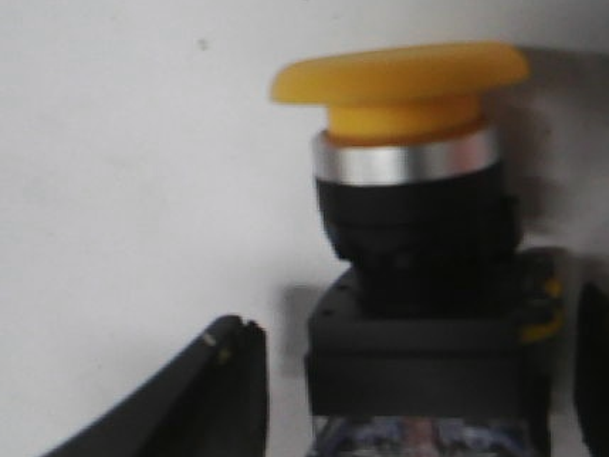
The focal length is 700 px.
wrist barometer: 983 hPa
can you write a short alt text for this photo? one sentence a push button with a wide yellow-orange cap and a black body lies on a pale surface near dark gripper fingers.
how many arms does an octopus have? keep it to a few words eight arms
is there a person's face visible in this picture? no, there isn't
Q: how far are the fingertips from the glossy yellow-capped button at pixel (416,274)? (in inches) No need to be exact. 1 inch
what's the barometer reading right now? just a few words 983 hPa
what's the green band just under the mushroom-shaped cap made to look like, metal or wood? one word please metal
